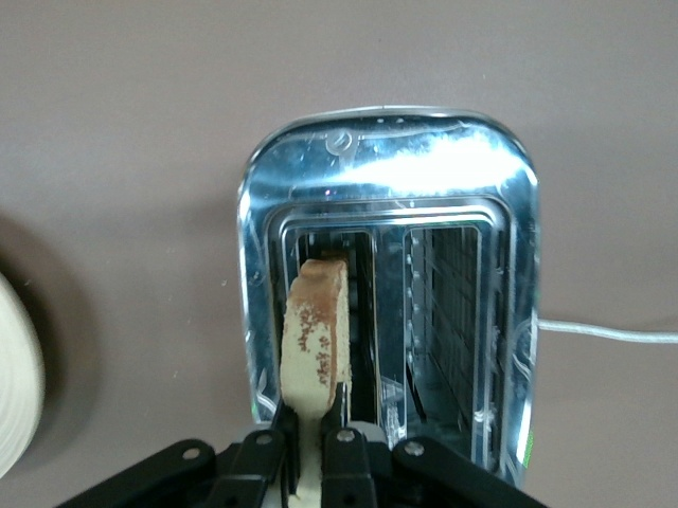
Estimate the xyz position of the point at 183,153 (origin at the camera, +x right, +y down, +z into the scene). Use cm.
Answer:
(-14.1, -9.1, 36.6)

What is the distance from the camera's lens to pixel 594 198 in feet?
1.224

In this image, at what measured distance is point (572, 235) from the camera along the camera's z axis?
0.380 metres

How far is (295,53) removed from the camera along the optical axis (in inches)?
13.72

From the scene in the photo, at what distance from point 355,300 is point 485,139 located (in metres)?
0.104

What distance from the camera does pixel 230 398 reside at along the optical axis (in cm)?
41.6

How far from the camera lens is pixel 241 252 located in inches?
7.96

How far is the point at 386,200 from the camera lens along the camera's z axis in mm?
195

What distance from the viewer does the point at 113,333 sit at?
0.402m

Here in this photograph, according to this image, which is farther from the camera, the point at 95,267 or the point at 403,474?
the point at 95,267

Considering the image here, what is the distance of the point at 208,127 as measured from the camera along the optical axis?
36.1 cm

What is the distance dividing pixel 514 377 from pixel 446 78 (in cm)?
25.6

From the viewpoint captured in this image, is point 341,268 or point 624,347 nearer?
point 341,268

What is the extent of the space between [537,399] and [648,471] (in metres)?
0.151

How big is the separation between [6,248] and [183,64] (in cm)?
24.2

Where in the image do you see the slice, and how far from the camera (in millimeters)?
(316, 344), 133 millimeters

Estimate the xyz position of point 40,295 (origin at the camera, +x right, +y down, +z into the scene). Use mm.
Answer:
(-291, 39, 394)

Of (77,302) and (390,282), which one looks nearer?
(390,282)
